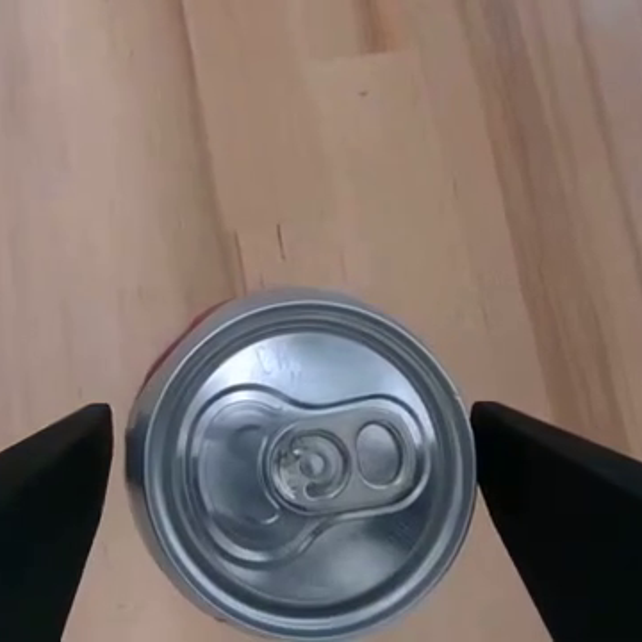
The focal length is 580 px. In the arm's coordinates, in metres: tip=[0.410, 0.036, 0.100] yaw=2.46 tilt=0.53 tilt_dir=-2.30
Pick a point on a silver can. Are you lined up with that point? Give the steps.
Silver can: pixel (302, 439)
Spot straight below the gripper: (299, 422)
Gap right in the image ~ -0.002 m
Gap up in the image ~ -0.003 m
Image right, in the arm's axes = (cos(yaw), sin(yaw)) = (cos(2.46), sin(2.46)) = (-0.777, 0.630)
Image up, in the arm's axes = (-sin(yaw), cos(yaw)) = (-0.630, -0.777)
Move = gap right * image right + gap up * image up = -0.002 * (-0.777, 0.630) + (-0.003) * (-0.630, -0.777) = (0.003, 0.001) m
Goal = tip + move = (0.410, 0.036) + (0.003, 0.001) = (0.413, 0.037) m
Distance to move = sqrt(0.003**2 + 0.001**2) = 0.003 m
Lined up (within 0.02 m)? 0.003 < 0.02, so yes
